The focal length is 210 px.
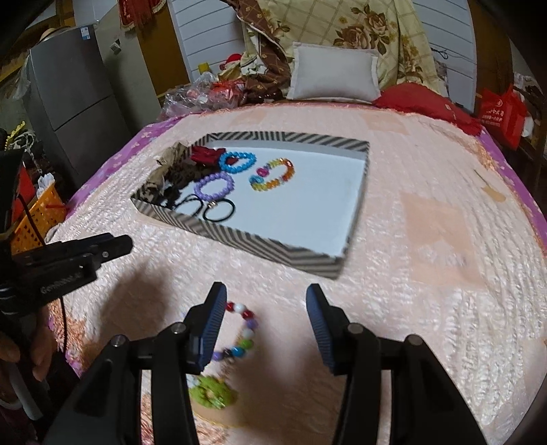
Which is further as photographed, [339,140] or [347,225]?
[339,140]

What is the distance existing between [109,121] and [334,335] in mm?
1674

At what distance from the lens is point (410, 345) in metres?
0.059

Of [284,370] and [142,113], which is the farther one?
[142,113]

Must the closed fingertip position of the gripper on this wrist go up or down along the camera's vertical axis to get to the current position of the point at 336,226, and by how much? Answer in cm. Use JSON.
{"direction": "up", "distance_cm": 4.5}

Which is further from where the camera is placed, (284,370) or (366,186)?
(366,186)

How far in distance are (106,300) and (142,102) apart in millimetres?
1745

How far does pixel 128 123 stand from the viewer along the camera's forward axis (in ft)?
4.549

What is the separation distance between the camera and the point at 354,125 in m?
0.409

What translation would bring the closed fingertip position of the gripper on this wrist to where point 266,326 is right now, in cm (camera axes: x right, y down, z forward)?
(0.1, 4.2, 3.7)

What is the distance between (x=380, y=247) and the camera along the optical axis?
0.193 meters

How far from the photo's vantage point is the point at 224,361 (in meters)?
0.149

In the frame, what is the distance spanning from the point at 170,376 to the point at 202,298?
0.488ft

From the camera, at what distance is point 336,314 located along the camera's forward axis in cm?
8.6

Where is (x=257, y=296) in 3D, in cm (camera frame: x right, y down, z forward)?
(-0.6, 5.7, 18.6)

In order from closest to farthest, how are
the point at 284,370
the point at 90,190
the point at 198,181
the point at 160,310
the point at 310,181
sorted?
the point at 284,370, the point at 160,310, the point at 310,181, the point at 198,181, the point at 90,190

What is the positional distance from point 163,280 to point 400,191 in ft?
1.068

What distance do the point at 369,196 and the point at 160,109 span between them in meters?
1.664

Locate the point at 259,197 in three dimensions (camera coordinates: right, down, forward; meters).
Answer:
(-0.006, -0.049, 0.278)

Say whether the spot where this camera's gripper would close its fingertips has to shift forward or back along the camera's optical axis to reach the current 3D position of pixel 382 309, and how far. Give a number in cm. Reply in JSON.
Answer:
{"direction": "forward", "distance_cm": 2.3}

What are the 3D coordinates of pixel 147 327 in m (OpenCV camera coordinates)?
(-0.122, 0.098, 0.179)

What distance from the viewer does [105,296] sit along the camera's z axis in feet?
0.700

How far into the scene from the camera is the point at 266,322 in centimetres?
16.9

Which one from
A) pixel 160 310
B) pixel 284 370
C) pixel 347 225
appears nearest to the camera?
pixel 284 370

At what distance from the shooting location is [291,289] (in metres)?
0.185

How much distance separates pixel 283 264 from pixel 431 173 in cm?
30.1

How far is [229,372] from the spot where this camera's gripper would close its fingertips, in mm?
82
